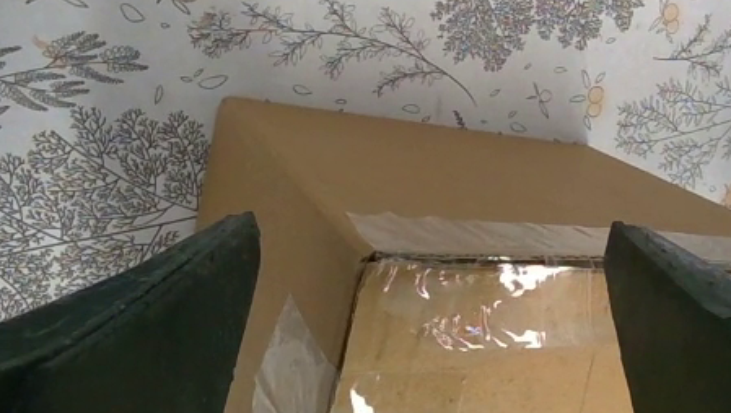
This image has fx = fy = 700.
<question>camera to pixel (318, 156) longer than camera to pixel (699, 365)?</question>
<answer>yep</answer>
<question>How far is pixel (318, 156) to pixel (253, 126)? In inches, please.</question>
<answer>1.6 in</answer>
<question>Is pixel (189, 392) less than 2 in from the camera?</question>
<answer>nope</answer>
